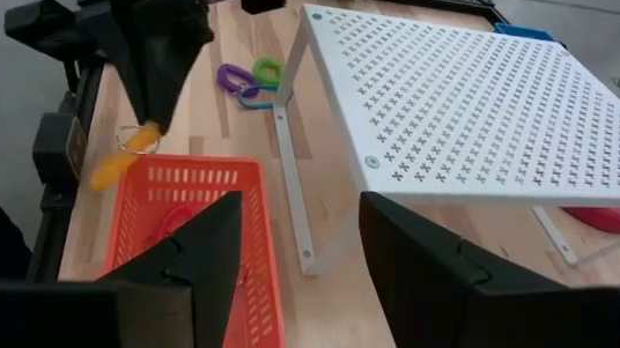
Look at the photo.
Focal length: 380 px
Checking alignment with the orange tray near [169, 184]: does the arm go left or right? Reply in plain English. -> For the orange tray, it's left.
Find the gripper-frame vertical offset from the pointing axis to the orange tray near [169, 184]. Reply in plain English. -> Shift 3.6 in down.
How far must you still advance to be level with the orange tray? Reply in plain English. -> 7.6 in.
